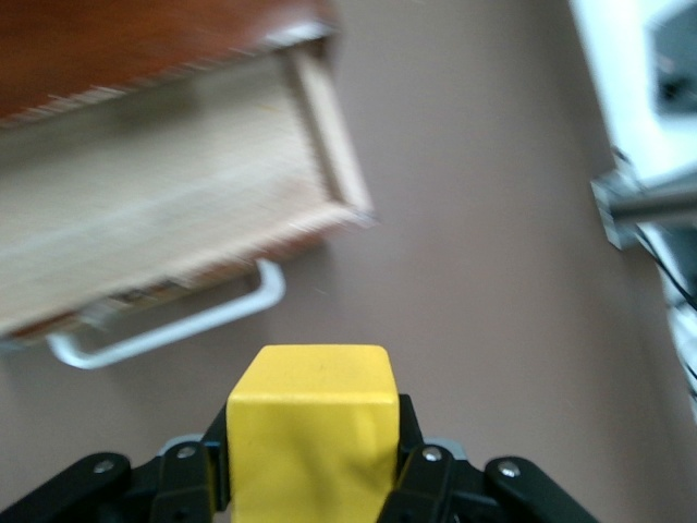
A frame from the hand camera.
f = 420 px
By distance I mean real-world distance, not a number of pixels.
As the crow flies, the spot at (22, 114) to the spot at (164, 175) is 105 mm.
From the lens, the spot at (475, 40) is about 508 mm away.
The 3D distance between the spot at (475, 40) and the spot at (485, 277) comes to 287 mm.
